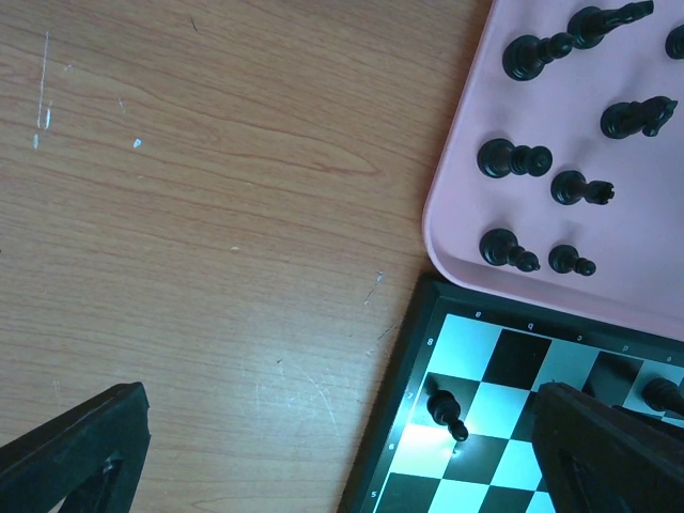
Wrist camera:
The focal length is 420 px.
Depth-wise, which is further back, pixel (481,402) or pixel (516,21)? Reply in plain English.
That would be pixel (481,402).

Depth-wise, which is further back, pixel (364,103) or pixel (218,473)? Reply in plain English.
That would be pixel (218,473).

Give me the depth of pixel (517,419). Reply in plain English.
Somewhere near 23.3 cm.

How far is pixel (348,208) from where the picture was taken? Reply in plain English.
Depth: 20.4 cm.

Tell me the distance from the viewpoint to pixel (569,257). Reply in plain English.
I'd say 22.0 cm.

